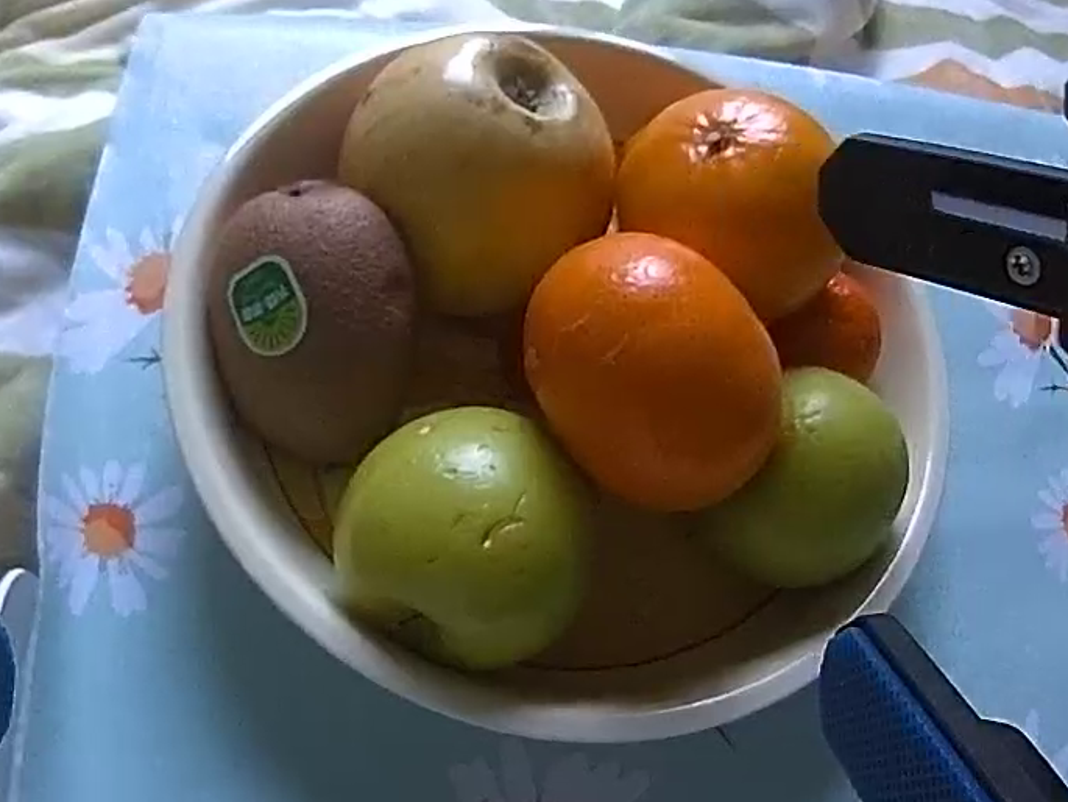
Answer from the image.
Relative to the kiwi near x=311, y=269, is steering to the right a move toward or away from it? away from
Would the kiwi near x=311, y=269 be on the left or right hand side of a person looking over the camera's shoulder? left
